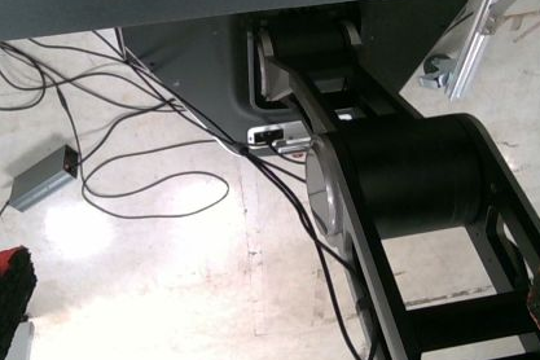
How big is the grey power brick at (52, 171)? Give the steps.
Real size ≈ 18.6 cm
Endpoints: (7, 203), (78, 155)
Apparent size = sqrt((78 - 7)^2 + (203 - 155)^2) = 86 px
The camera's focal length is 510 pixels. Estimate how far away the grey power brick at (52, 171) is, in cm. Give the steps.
Depth = focal length * real size / apparent size = 510 * 18.6 / 86 = 110.3 cm
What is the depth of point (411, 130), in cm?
49.4
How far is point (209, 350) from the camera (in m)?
1.713
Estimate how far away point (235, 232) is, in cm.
130.4
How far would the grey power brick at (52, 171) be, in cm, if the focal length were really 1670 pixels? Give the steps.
Depth = focal length * real size / apparent size = 1670 * 18.6 / 86 = 361.2 cm
